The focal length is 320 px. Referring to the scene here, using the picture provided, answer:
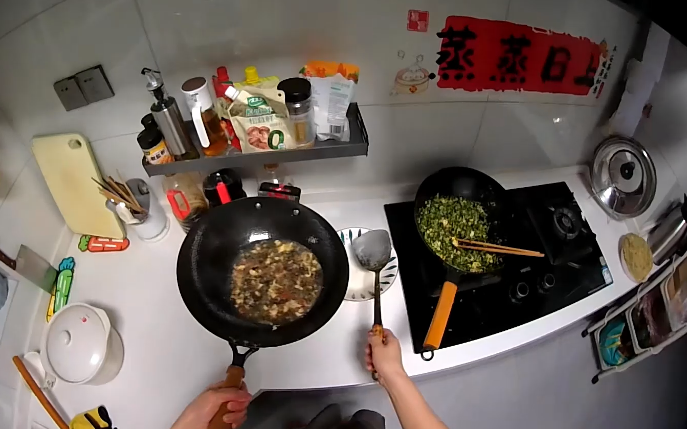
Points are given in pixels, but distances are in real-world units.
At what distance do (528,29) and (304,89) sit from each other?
0.605 metres

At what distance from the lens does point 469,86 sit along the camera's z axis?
0.696 m

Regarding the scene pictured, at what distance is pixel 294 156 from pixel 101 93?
1.642ft

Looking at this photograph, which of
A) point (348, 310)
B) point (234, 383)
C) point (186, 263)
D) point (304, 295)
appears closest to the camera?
point (234, 383)

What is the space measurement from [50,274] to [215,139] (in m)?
0.789

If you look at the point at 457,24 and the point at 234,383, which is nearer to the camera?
the point at 234,383

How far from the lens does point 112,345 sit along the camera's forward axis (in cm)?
56.1

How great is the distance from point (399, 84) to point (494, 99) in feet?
0.933

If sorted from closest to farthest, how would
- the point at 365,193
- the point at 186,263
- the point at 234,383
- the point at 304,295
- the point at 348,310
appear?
the point at 234,383 → the point at 186,263 → the point at 304,295 → the point at 348,310 → the point at 365,193

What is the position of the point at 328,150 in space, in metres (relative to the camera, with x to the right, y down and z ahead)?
(-0.034, -0.146, 0.718)

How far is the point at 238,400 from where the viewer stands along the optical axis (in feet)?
1.246

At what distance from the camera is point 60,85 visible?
475 millimetres

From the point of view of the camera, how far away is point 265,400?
1.079 m

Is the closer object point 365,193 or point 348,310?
point 348,310

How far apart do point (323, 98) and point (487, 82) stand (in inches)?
17.40

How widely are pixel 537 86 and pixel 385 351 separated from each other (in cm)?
77.6

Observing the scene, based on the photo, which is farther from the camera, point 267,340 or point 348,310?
point 348,310

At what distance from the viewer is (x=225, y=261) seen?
0.604 meters

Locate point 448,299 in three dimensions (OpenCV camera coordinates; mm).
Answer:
(215, 170, 595)

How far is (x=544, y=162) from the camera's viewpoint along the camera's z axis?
108.2cm

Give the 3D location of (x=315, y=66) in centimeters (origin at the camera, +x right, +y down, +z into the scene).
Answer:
(-4.6, -28.1, 55.4)

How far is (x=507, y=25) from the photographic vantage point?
0.578 metres

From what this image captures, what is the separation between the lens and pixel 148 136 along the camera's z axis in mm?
560
